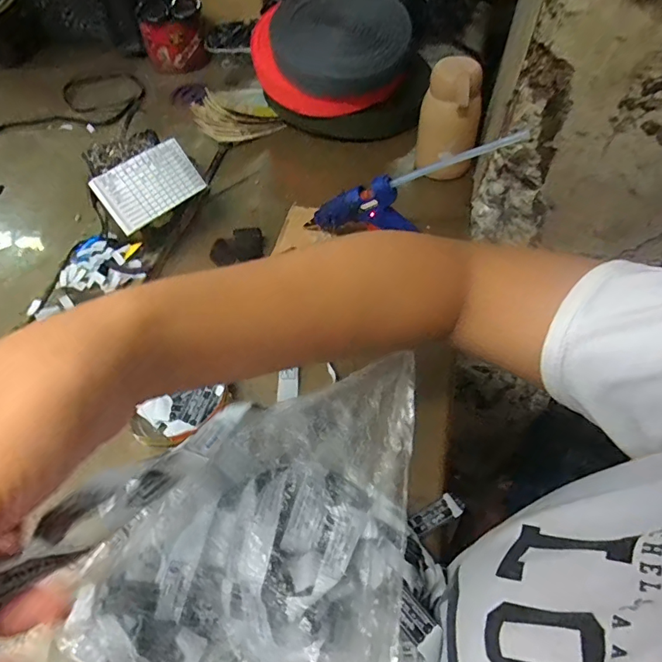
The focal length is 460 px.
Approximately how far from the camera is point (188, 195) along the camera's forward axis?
1.702 ft

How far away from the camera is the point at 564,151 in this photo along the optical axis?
425mm

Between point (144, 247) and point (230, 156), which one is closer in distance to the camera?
point (144, 247)

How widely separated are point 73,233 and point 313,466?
45.9 cm

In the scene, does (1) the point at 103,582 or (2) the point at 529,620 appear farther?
(1) the point at 103,582

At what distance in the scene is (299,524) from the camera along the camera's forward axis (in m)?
0.303

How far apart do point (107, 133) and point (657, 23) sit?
0.705m

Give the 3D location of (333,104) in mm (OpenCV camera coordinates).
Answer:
(4, -319, 651)

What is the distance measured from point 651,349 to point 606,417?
0.042 metres

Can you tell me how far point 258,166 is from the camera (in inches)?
28.45

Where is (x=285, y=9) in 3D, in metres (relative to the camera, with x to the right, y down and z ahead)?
(-0.063, -0.445, 0.641)

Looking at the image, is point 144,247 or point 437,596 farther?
point 144,247

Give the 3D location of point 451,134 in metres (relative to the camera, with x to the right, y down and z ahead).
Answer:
(0.148, -0.242, 0.571)

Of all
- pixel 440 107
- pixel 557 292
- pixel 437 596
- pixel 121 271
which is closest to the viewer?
pixel 557 292

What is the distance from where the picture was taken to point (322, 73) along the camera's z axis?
0.627 metres

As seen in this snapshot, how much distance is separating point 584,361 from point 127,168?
18.04 inches

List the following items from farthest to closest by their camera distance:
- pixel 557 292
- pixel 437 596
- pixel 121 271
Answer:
pixel 121 271 > pixel 437 596 > pixel 557 292

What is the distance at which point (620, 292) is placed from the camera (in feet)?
0.722

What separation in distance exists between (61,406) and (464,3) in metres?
0.999

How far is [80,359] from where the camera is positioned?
5.65 inches

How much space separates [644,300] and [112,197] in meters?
0.465

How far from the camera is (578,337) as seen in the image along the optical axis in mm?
224

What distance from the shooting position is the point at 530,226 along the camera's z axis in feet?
1.664
